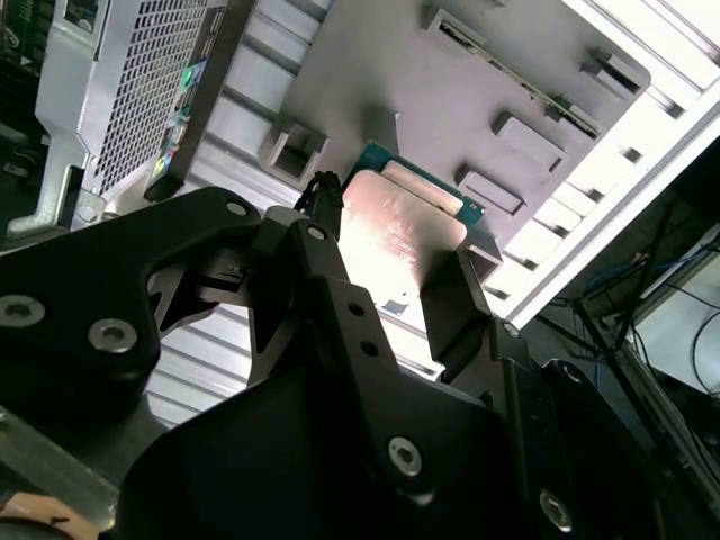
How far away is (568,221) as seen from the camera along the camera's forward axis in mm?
379

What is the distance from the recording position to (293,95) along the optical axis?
32.6 cm

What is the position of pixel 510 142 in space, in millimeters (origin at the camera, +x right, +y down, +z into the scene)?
(112, -92, 327)

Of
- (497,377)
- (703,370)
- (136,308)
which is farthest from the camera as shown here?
(703,370)

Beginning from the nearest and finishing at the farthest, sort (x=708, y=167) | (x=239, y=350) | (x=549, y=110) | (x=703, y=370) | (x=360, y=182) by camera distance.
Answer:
(x=360, y=182), (x=549, y=110), (x=239, y=350), (x=708, y=167), (x=703, y=370)

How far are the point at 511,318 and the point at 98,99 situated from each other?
1.257ft

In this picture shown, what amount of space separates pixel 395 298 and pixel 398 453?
0.10 metres

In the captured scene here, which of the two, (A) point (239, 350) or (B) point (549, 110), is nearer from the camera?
(B) point (549, 110)

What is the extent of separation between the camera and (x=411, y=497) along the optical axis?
6.0cm

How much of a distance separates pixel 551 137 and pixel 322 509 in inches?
13.27

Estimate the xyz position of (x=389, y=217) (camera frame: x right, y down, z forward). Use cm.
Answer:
(1.0, -1.6, 14.7)

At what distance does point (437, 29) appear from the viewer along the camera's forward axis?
0.28 m

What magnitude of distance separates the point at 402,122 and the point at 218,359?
314 mm

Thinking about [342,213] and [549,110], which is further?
[549,110]

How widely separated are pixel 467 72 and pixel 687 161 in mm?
194

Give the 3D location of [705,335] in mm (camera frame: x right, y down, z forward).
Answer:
(1057, 211, 1340)

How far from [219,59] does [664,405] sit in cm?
123.3

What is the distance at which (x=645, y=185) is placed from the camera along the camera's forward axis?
359 mm

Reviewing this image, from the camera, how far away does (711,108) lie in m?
0.33

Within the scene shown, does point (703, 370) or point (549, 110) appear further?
point (703, 370)

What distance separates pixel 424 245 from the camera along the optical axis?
6.04 inches

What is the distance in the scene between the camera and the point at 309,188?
0.16 meters

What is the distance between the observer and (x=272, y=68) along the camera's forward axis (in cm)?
32.0
